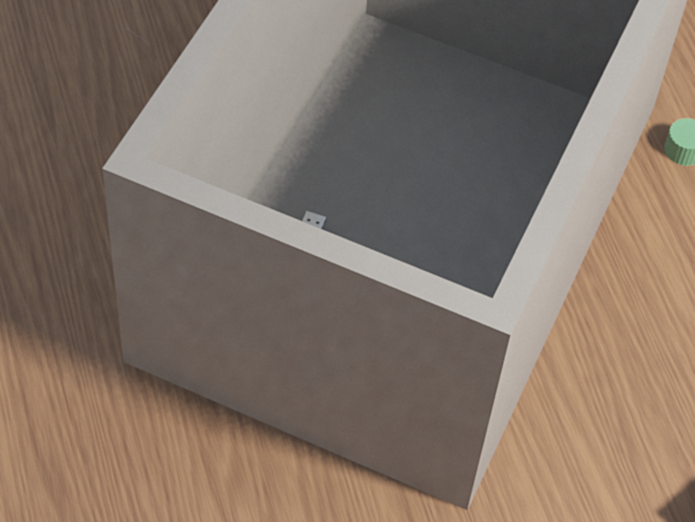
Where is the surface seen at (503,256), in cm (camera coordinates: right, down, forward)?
(8.8, -0.3, 96.5)

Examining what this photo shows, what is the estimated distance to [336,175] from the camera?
0.991 m

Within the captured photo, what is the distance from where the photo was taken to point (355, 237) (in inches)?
38.07

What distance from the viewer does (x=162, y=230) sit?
2.611 feet

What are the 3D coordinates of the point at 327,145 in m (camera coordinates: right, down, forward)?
(-0.011, -0.068, 1.003)

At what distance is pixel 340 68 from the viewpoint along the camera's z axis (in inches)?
40.85

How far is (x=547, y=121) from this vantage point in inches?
40.26

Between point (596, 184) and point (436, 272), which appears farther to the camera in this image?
point (436, 272)

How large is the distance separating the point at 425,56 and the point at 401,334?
31.5 centimetres

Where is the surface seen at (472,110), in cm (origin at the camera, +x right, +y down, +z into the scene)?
(7.5, -9.0, 102.4)

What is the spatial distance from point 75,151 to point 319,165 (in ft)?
0.467

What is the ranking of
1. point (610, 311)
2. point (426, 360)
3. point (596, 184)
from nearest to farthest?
point (426, 360) → point (596, 184) → point (610, 311)

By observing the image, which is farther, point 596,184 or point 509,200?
point 509,200

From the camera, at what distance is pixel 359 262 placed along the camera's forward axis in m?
0.755

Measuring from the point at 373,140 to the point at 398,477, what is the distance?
0.221 m

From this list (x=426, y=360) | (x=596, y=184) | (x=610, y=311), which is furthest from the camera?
(x=610, y=311)

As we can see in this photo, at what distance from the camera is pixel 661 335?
944 millimetres

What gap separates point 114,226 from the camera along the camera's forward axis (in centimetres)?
81.2

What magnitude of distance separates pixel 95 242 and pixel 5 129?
0.323 feet

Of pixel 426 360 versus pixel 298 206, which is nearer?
pixel 426 360

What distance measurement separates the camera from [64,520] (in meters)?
0.863

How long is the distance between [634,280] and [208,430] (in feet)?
0.842

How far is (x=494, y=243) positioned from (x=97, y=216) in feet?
0.741
